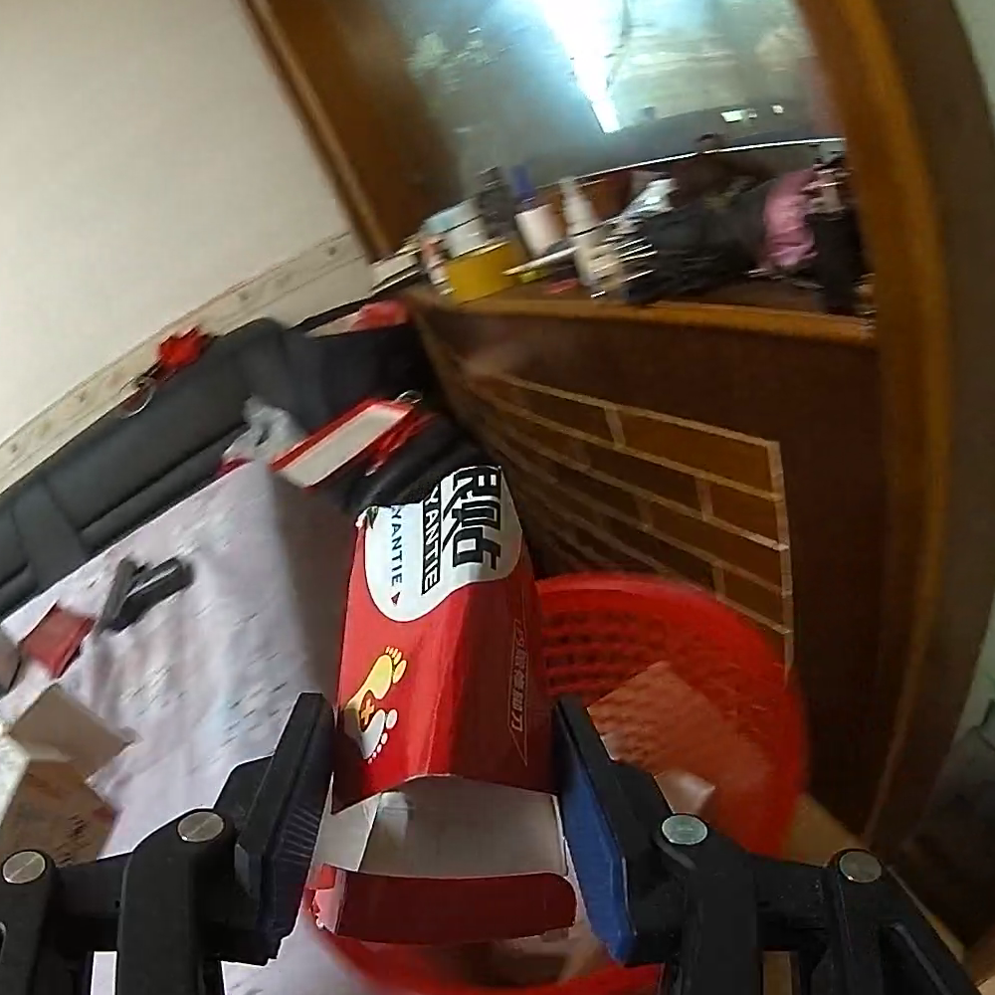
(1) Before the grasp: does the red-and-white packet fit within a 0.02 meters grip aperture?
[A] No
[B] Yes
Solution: [A]
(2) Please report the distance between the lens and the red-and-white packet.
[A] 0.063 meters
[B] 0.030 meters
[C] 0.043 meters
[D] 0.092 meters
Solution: [D]
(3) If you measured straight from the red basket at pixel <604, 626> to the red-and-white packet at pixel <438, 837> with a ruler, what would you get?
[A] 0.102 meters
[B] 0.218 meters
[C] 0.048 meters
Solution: [B]
